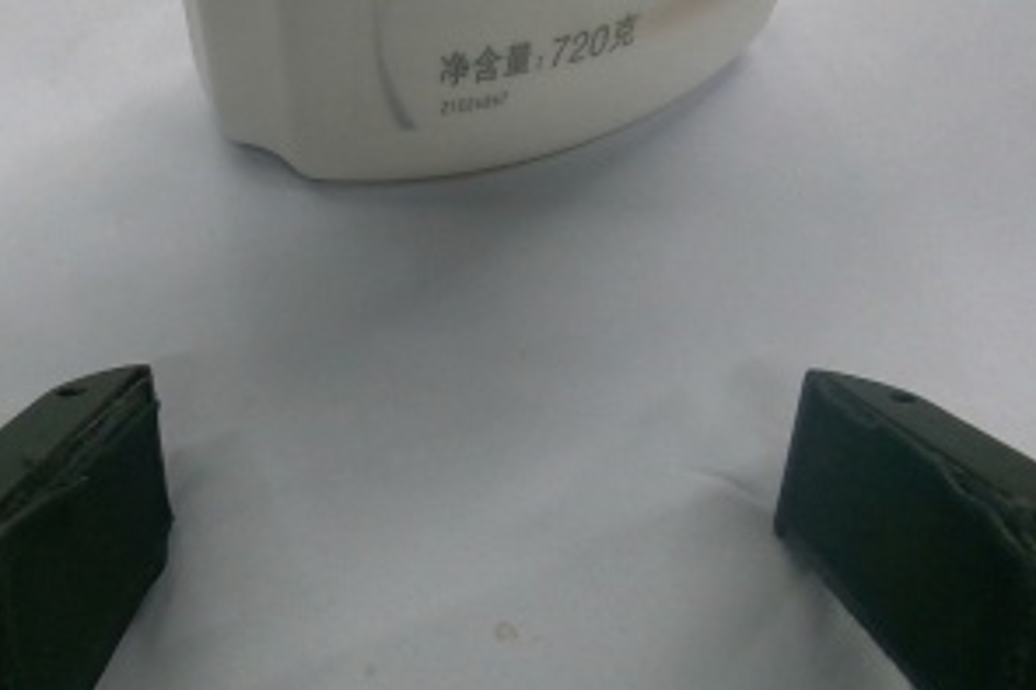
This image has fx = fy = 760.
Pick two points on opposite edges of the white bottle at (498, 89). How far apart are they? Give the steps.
True size ≈ 7.8 cm
Edge pixels: (208, 89), (687, 89)
Size in pixels = 687 − 208 = 479 px
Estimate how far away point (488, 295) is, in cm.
11.7
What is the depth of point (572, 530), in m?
0.103
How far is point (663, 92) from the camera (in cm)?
12.6
